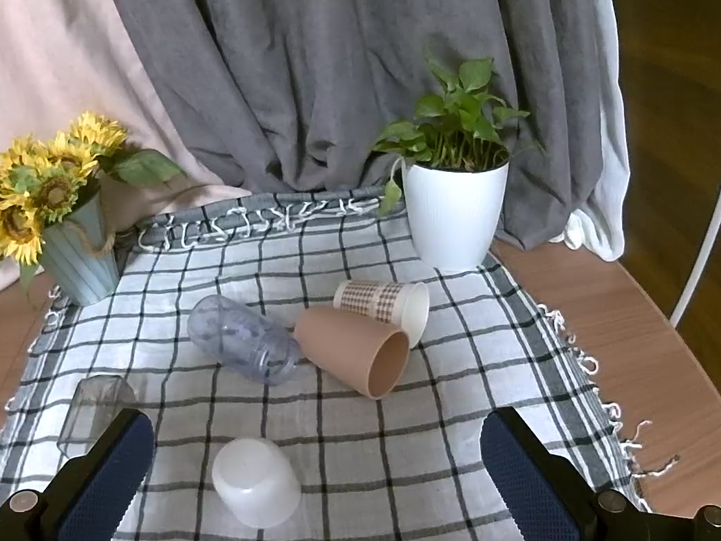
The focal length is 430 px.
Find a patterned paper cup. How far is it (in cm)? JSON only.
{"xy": [384, 302], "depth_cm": 43.8}
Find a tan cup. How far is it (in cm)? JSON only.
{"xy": [357, 352], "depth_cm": 38.6}
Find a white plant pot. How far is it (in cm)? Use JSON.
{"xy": [455, 216], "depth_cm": 49.0}
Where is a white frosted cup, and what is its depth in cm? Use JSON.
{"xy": [256, 483], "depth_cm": 29.3}
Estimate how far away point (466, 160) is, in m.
0.491
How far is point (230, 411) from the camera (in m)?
0.424
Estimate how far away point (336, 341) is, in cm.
40.7
